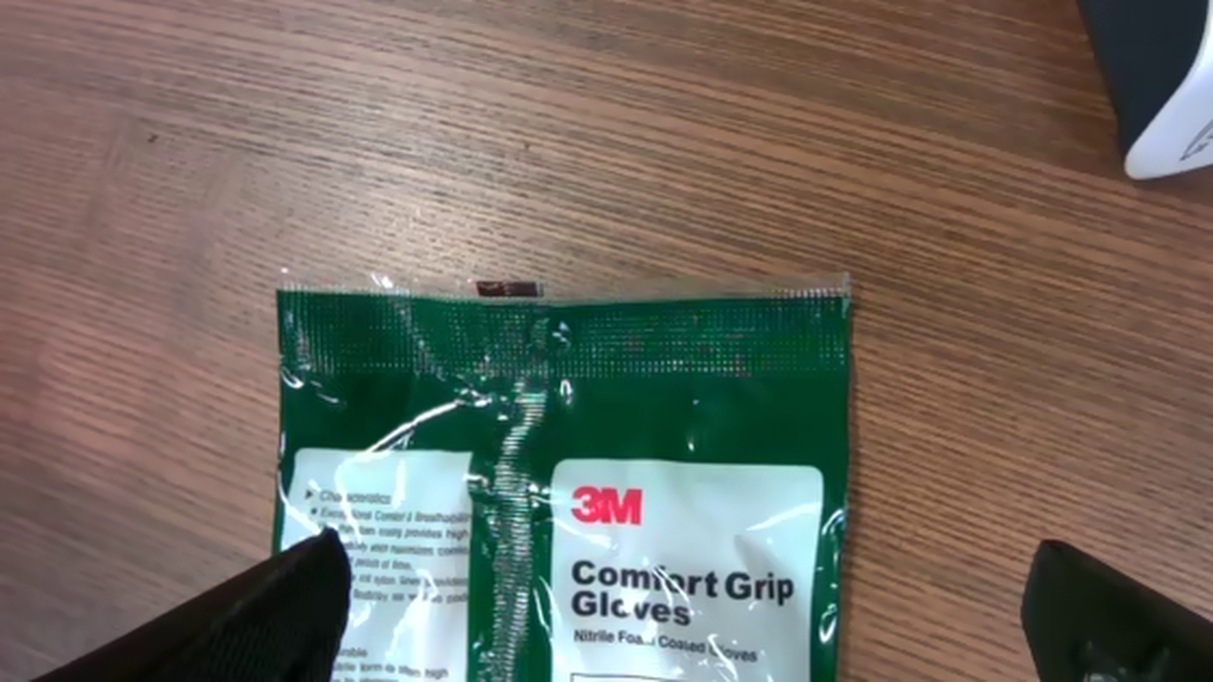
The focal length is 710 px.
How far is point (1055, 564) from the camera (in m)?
0.088
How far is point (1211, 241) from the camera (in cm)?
15.6
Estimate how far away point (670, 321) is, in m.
0.164
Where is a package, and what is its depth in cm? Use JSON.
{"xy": [566, 451], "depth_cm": 16.1}
